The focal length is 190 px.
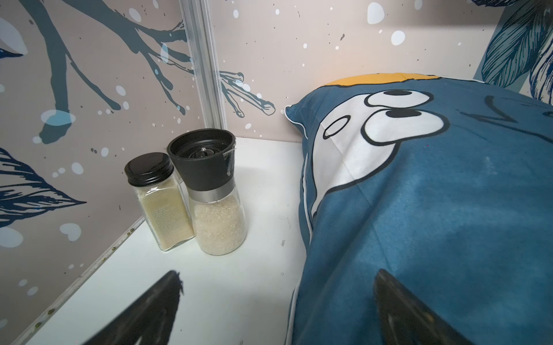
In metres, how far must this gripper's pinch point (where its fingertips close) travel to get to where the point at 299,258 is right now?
0.143

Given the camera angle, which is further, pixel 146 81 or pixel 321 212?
pixel 146 81

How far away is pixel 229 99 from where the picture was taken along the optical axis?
49.8cm

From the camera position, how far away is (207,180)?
0.180 meters

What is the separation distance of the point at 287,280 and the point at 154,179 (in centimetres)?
16.7

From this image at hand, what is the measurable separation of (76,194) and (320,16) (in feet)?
1.566

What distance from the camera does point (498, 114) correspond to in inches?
6.07

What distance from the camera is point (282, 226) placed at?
0.871 ft

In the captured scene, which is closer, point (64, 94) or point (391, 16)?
point (64, 94)

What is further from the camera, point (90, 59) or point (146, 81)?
point (146, 81)

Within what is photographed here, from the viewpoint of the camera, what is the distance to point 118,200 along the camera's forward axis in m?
0.301

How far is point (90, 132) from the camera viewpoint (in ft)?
0.850

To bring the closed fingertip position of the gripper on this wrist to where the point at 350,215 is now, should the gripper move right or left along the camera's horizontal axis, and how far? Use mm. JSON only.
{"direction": "right", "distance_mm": 51}

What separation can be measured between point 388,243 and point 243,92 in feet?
1.500

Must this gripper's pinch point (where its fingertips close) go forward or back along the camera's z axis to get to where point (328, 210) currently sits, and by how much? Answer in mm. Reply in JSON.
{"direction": "forward", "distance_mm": 48}

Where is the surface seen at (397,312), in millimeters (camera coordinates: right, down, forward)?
(49, 53, 77)

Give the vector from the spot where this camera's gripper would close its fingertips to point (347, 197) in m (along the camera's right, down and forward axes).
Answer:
(0.052, -0.032, 0.045)

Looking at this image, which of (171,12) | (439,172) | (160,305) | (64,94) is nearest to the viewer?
(160,305)

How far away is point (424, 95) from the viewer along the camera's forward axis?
20.0 cm

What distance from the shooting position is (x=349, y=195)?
14.0cm

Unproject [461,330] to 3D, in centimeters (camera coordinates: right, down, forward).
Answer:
(7.6, 6.2, 7.9)

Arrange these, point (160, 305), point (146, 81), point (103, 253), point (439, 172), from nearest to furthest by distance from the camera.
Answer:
point (160, 305) → point (439, 172) → point (103, 253) → point (146, 81)

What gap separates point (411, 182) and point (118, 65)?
387mm

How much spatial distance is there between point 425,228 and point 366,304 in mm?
48

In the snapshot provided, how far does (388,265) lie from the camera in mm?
98

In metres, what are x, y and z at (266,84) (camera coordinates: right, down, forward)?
(-0.020, -0.188, 0.460)

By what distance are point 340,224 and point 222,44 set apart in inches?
17.78
